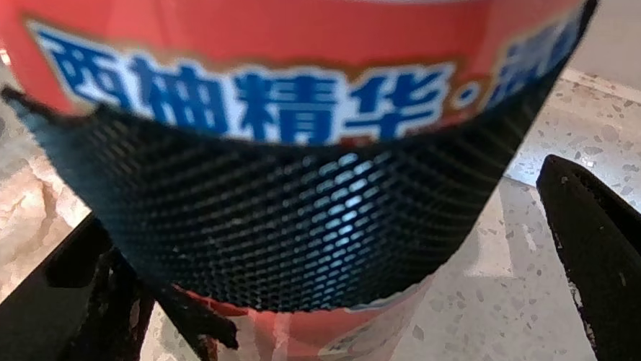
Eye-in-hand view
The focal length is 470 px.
Q1. how far away is the point at (551, 339) from the camera in this shot
No need to be exact.
A1. Approximately 16 centimeters.

Q2. what is distance of the point at (456, 324) to the camera
No need to be exact.
A2. Approximately 16 centimeters.

Q3. Can you estimate how far the point at (450, 294) is from the point at (551, 339)? No need to be exact.
A3. Approximately 4 centimeters.

Q4. Depth difference? the point at (469, 310) vs. the point at (586, 235). No need to be exact.
A4. Approximately 5 centimeters.

Q5. What's the camera depth reading for the point at (575, 357)? No need to be exact.
A5. Approximately 16 centimeters.

Q6. What's the distance to the point at (450, 294) from the camera position? No need to be exact.
A6. Approximately 17 centimeters.

